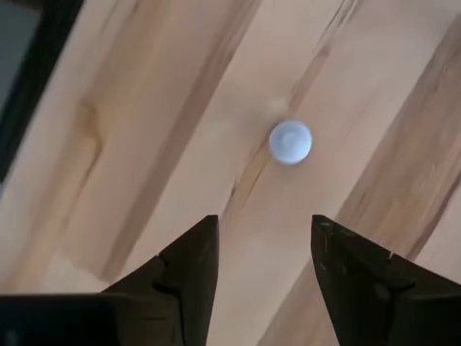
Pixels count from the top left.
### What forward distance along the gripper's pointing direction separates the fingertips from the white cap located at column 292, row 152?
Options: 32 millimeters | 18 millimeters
32 millimeters

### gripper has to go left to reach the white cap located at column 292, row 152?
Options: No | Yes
No

